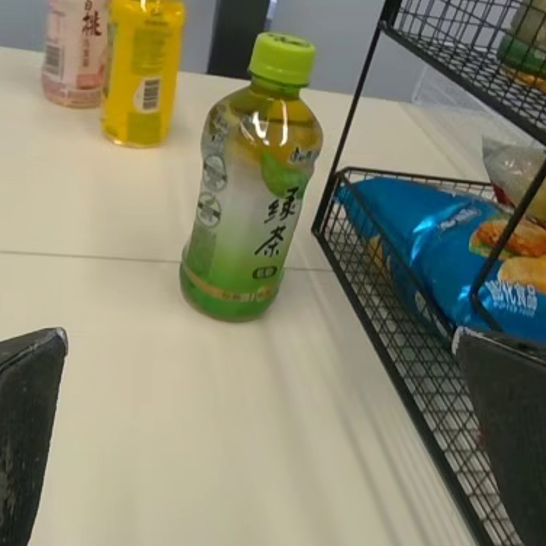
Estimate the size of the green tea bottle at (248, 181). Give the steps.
True span ≈ 15.3 cm
Endpoints: (209, 313), (293, 37)
Span in pixels = √((293 - 209)² + (313 - 37)²) = 288 px
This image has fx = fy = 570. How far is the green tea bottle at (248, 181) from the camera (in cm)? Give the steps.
Depth = focal length · true span / span in pixels = 570 · 15.3 / 288 = 30.3 cm
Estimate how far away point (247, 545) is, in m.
0.233
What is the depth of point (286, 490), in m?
0.258
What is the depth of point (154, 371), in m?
0.299
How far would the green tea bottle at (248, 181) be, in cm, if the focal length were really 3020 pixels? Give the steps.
Depth = focal length · true span / span in pixels = 3020 · 15.3 / 288 = 160.4 cm
